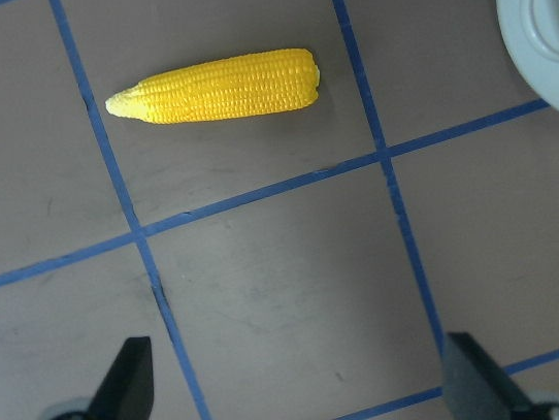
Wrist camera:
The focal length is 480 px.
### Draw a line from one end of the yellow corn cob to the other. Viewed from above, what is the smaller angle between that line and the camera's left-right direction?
roughly 7 degrees

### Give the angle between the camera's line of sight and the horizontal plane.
roughly 79 degrees

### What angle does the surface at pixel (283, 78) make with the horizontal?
roughly 3 degrees

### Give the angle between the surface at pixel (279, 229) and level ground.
roughly 0 degrees

